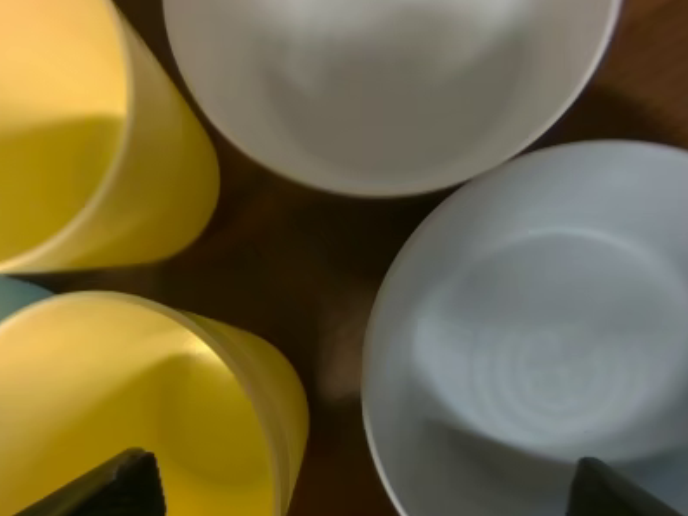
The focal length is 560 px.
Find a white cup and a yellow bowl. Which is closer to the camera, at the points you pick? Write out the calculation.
White cup: pixel (380, 87), depth ≈ 18.7 cm
Yellow bowl: pixel (106, 374), depth ≈ 15.9 cm
Depths: 15.9 < 18.7
Closer: yellow bowl
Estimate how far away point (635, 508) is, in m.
0.074
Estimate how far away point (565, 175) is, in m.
0.145
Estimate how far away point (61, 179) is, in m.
0.188
